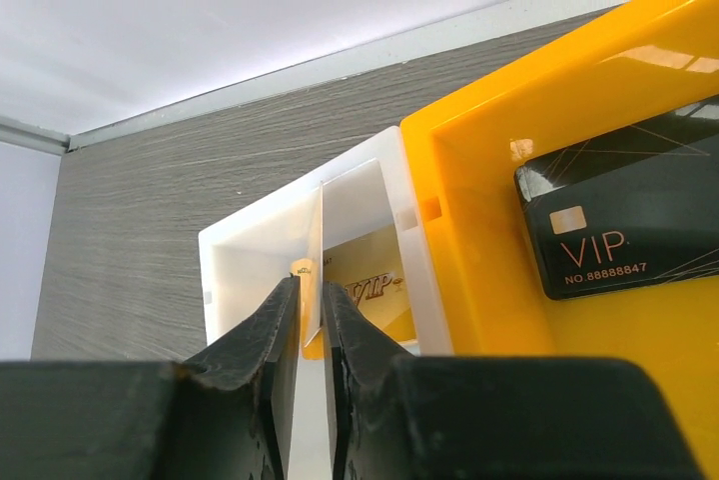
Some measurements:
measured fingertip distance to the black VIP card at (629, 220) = 4.4 inches
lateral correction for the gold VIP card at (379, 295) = Right
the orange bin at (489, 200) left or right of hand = Right
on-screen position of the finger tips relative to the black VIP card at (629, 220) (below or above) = Below
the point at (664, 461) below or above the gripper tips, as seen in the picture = Below
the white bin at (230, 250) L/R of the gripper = Left
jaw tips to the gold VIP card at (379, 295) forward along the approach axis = 1.0 inches
